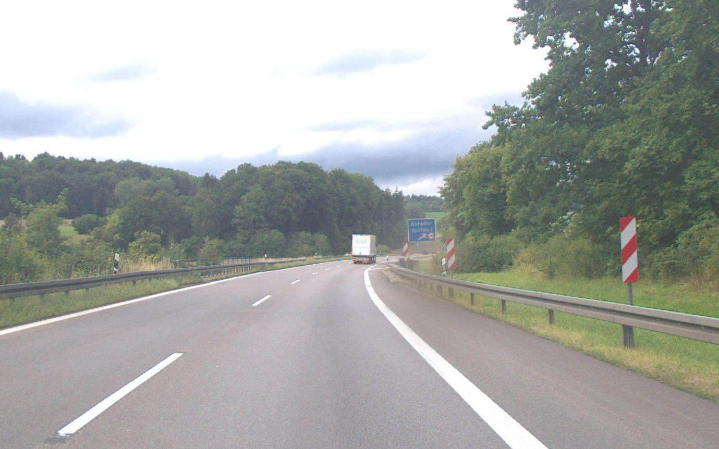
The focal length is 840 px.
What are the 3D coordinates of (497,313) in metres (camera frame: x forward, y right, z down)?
(20.71, 3.39, 2.08)

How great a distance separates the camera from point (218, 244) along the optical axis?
67.6m

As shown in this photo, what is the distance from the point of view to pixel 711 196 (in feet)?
90.8

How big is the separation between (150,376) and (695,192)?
65.6ft

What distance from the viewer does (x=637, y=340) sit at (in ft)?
45.8

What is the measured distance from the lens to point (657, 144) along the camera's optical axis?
2420 centimetres

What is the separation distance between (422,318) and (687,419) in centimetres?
1263

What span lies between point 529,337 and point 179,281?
25.2 meters

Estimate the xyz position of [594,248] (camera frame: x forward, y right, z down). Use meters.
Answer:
(36.40, 10.05, 0.97)

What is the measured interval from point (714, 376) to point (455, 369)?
3.19 m

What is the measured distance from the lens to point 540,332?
53.9 feet

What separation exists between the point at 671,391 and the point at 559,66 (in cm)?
3083

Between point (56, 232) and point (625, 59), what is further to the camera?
point (56, 232)

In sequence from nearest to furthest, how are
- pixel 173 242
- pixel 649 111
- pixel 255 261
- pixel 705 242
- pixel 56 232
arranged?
pixel 705 242 < pixel 649 111 < pixel 56 232 < pixel 173 242 < pixel 255 261

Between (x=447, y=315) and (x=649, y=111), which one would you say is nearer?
(x=447, y=315)

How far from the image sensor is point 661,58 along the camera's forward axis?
90.6 ft

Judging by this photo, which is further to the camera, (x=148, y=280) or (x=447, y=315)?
(x=148, y=280)

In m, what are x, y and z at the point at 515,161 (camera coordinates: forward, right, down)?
(31.80, 5.82, -2.26)

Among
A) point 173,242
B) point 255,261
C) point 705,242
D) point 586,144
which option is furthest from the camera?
point 255,261

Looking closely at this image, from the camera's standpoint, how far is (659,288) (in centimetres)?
2456

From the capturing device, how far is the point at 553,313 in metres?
17.5

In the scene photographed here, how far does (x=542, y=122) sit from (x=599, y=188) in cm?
393

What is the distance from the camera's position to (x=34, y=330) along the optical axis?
16016 millimetres
